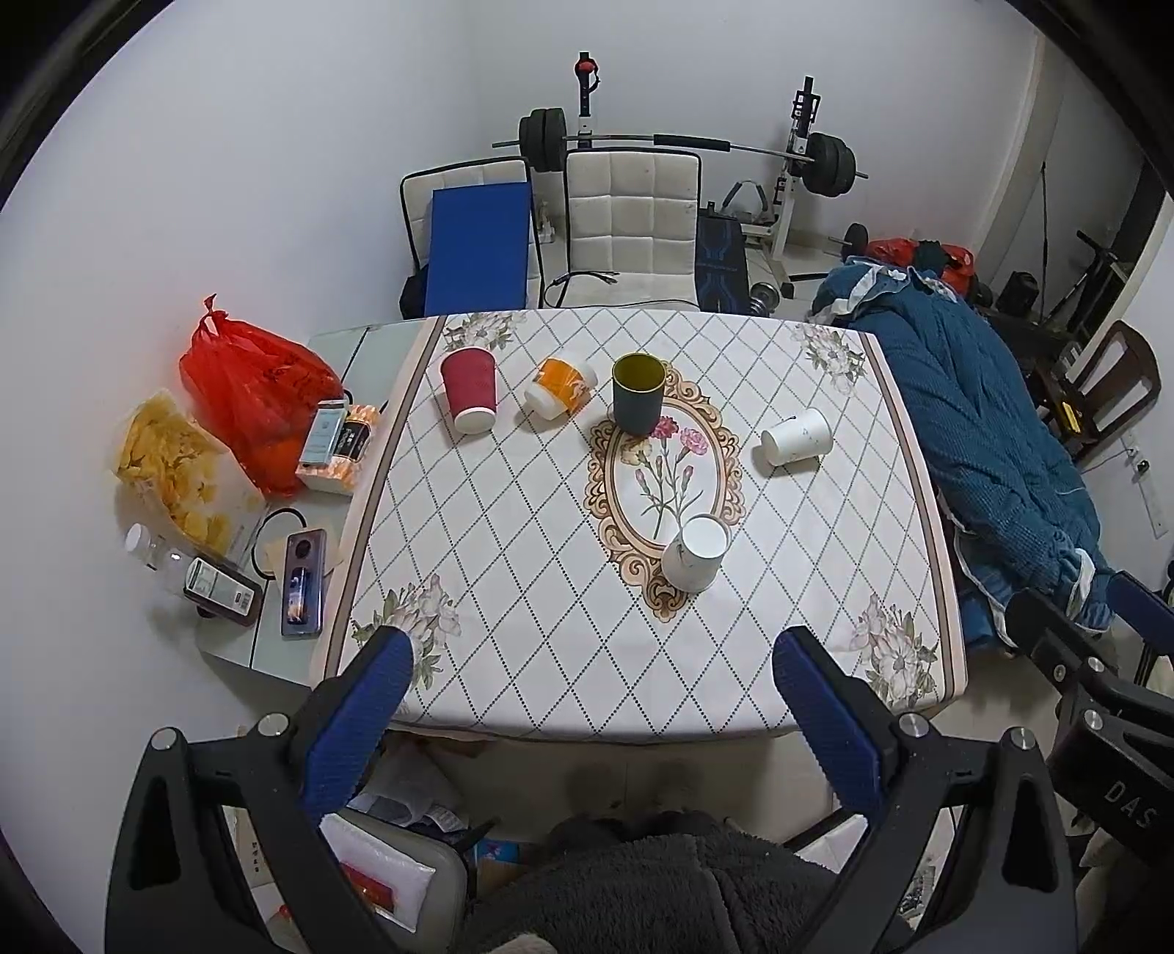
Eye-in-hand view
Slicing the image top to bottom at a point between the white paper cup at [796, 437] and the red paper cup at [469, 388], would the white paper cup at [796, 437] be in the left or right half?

Right.

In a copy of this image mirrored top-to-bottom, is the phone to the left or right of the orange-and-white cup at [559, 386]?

Left.

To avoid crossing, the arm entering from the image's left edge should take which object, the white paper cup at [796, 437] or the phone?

The phone.

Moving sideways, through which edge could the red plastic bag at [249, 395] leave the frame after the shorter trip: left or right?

Left.

